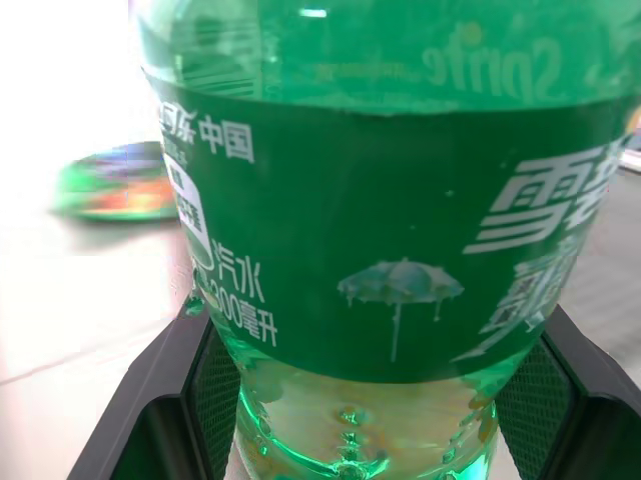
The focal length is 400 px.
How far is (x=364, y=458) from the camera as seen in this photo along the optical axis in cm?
6.9

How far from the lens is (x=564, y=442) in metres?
0.062

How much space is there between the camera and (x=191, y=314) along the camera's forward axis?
0.233 feet

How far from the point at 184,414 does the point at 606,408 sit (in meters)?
0.063

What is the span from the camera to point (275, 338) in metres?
0.058

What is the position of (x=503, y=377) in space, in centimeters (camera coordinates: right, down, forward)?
(3.1, 2.3, 6.7)

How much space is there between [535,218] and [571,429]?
3.5 cm

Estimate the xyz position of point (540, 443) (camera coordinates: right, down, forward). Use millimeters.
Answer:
(37, 34, 66)

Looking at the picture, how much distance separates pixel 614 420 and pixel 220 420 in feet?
0.202

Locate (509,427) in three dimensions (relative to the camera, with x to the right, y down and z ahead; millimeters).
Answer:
(36, 35, 74)

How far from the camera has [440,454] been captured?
7.2 centimetres

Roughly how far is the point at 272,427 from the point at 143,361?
2.7cm

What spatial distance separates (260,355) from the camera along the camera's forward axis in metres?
0.062

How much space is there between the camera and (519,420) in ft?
0.233

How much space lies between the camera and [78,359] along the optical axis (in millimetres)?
265

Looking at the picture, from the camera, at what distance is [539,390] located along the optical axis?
0.066m
